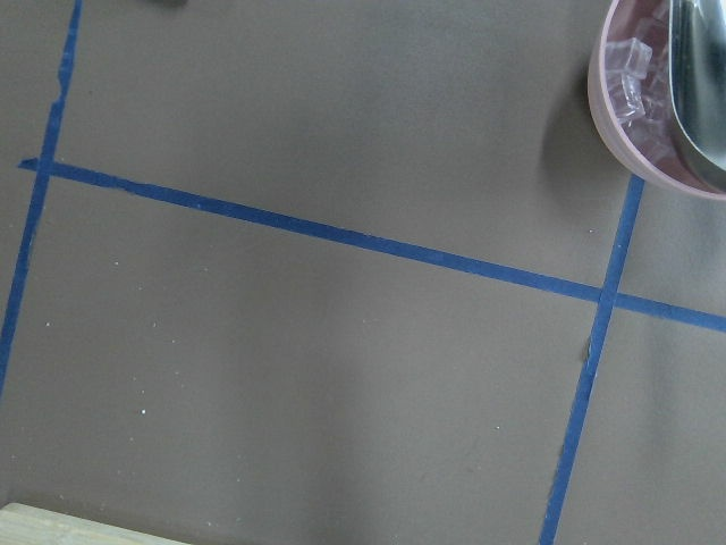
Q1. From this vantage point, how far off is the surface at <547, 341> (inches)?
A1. roughly 14.1 in

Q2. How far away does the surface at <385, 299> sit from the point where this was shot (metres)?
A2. roughly 0.363 m

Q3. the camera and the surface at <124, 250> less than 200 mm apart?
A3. nope

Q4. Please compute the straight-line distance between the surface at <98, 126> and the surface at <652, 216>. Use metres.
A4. roughly 0.387 m

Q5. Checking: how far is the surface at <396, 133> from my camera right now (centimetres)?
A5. roughly 36.0 cm

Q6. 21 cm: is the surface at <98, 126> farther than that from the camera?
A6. yep

